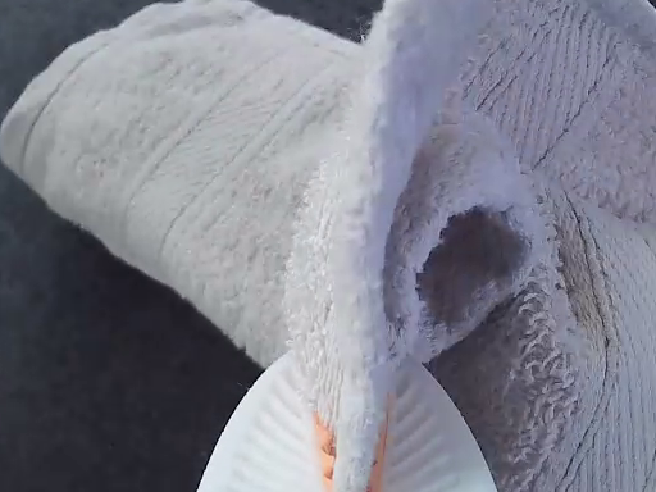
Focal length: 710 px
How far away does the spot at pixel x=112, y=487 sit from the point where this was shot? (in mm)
~233 millimetres
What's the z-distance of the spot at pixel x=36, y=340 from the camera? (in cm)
~26.3 centimetres
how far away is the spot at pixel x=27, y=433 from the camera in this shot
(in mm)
~253 millimetres
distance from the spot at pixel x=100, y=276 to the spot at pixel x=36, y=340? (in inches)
~1.6 inches
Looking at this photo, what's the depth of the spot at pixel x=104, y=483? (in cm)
~23.4 centimetres
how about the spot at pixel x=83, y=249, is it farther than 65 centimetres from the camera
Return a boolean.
False
